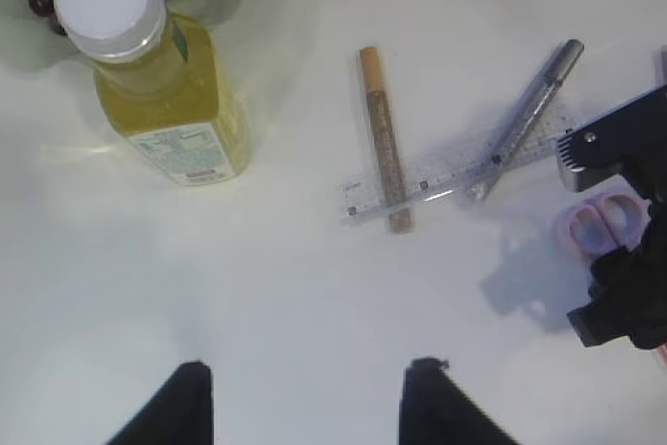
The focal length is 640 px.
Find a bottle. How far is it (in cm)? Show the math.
Location: (166, 96)
Edge pixels: (99, 94), (210, 39)
Apparent size = √((210 - 99)² + (94 - 39)²) = 124 px
Real size ≈ 6.0 cm
Distance = focal length × real size / apparent size = 640 × 6.0 / 124 = 31.0 cm
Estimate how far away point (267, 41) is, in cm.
45.6
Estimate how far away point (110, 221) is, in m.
0.444
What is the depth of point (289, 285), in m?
0.430
